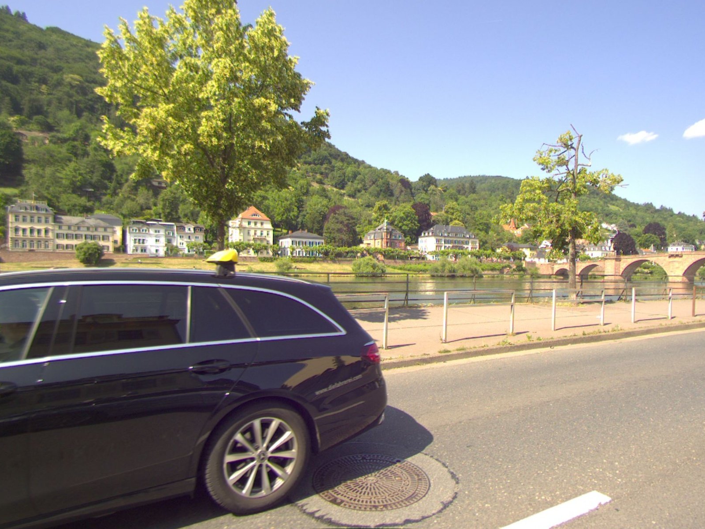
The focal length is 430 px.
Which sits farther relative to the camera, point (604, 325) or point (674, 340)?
point (604, 325)

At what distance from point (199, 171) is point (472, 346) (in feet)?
21.6

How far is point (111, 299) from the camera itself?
8.05 ft

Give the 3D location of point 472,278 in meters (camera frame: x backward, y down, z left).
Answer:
(-14.67, 0.46, -4.10)

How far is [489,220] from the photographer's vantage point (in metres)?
17.4

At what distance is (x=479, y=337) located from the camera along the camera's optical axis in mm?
8293

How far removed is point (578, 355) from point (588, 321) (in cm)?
402

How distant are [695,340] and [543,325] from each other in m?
3.07

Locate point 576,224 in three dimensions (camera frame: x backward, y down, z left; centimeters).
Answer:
(-1516, -137, -797)

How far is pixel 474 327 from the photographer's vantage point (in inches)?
380

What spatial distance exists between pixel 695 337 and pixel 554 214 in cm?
712

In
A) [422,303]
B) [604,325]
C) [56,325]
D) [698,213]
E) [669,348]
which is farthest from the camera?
[698,213]

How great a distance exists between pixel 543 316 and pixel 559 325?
145 cm

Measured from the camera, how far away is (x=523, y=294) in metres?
15.8

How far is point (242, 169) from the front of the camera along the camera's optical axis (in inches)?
360

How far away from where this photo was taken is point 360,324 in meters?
3.32

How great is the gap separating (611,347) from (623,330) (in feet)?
7.97

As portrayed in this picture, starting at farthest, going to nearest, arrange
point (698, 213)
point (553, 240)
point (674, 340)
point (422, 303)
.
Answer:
point (698, 213) → point (553, 240) → point (422, 303) → point (674, 340)

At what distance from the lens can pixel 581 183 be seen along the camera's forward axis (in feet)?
50.6

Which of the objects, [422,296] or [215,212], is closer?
[215,212]

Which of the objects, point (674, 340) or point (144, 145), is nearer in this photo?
point (144, 145)

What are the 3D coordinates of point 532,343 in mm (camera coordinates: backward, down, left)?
(-8600, 1531, -3622)

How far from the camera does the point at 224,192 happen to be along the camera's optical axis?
943 centimetres
